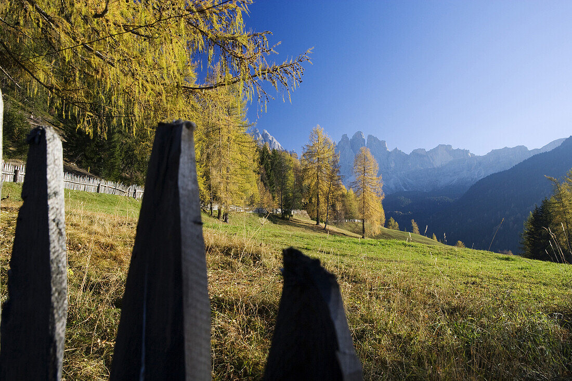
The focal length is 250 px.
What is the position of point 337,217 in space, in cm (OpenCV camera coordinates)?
(840, 431, 4119)

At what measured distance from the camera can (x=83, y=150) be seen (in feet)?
67.6

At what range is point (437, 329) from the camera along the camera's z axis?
240 centimetres

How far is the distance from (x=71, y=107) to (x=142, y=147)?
1861cm

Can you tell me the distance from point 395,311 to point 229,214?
64.2 ft

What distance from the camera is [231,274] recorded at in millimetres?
3336

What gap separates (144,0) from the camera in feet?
10.1

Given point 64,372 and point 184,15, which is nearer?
point 64,372

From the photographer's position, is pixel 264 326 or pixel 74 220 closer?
pixel 264 326

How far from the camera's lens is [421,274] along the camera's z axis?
4848 millimetres

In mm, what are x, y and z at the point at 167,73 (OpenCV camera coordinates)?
(-1737, -1718, 3709)

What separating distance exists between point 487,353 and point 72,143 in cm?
2696

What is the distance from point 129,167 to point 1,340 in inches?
1163

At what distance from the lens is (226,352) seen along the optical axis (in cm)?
189

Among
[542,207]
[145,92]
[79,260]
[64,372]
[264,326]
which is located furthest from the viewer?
[542,207]

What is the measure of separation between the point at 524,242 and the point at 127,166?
4509 centimetres

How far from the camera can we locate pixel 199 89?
3986 mm

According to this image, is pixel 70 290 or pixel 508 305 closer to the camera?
pixel 70 290

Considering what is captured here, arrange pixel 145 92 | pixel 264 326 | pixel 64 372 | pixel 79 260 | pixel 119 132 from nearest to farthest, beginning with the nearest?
pixel 64 372 < pixel 264 326 < pixel 79 260 < pixel 145 92 < pixel 119 132

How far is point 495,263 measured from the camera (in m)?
8.06

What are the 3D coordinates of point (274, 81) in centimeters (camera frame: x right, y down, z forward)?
(-18, -176, 410)

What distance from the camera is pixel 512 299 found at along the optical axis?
356 centimetres

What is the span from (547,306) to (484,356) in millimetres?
2225
